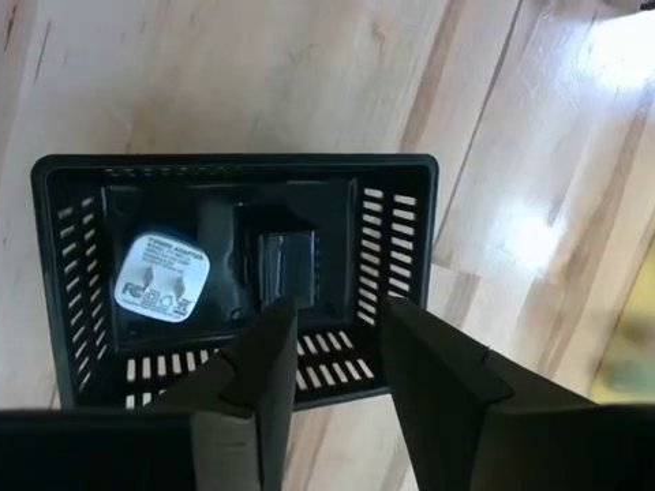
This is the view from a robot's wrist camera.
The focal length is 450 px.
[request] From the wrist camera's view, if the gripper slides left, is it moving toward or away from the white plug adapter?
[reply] toward
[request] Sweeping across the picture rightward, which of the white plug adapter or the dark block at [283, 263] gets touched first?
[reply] the white plug adapter
